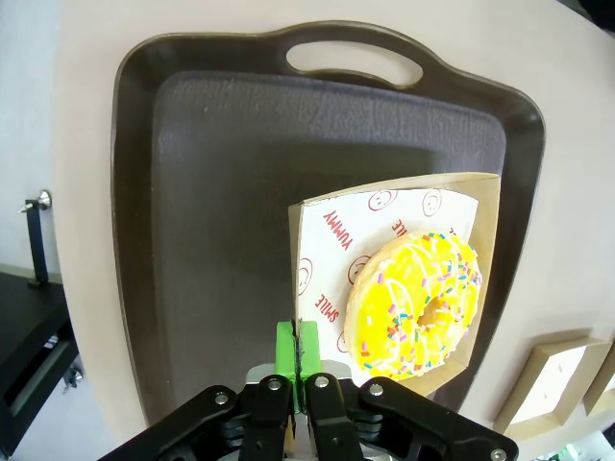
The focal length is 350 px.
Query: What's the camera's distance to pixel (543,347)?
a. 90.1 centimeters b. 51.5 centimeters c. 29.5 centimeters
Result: c
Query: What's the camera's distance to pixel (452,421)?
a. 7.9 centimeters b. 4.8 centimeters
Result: a
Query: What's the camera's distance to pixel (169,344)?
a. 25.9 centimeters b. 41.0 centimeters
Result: a
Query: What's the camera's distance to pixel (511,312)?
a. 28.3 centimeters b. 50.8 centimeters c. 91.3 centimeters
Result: a
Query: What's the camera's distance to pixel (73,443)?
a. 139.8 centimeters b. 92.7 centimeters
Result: a
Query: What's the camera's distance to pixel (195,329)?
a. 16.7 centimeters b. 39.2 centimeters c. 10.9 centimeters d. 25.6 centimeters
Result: d
